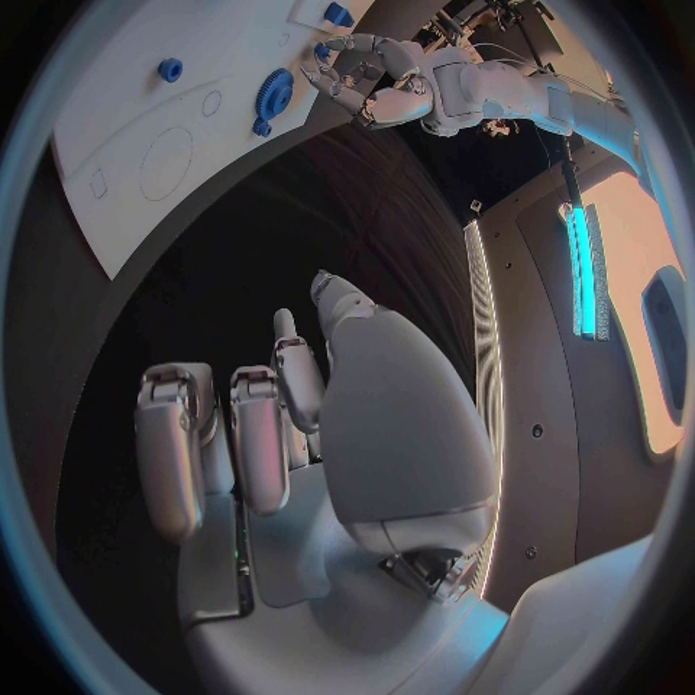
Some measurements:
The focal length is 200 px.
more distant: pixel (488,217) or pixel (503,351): Pixel (488,217).
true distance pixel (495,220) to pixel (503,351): 1.53 metres.
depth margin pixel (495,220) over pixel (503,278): 0.25 metres.
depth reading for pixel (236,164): 0.21 metres.
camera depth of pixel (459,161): 1.76 metres.
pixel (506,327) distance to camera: 1.49 metres.
